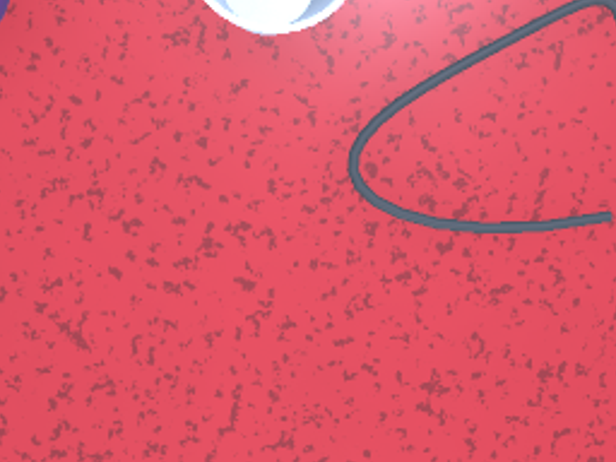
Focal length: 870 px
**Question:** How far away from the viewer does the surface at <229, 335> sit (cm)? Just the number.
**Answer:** 47.3

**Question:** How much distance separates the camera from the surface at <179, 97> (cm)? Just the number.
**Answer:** 46.0

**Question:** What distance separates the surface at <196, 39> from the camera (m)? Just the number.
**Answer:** 0.458

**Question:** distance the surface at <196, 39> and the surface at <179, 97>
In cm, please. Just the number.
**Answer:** 3.1

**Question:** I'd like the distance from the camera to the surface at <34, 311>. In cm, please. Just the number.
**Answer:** 46.4

